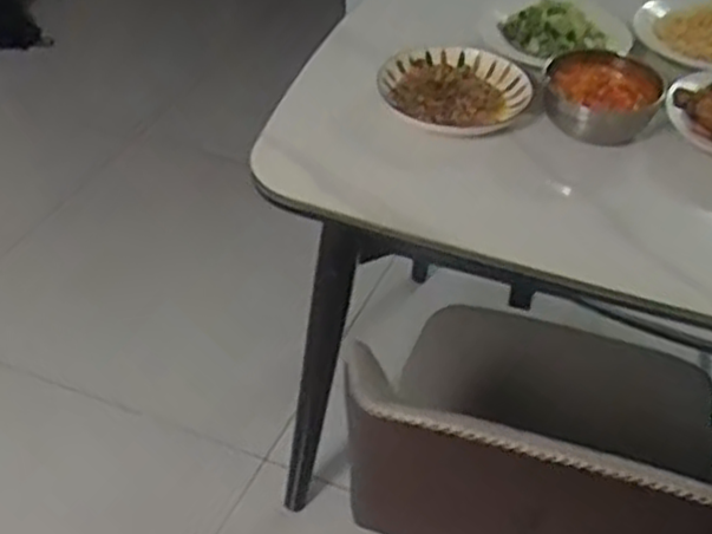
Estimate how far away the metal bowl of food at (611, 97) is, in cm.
116.7
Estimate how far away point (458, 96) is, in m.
1.153
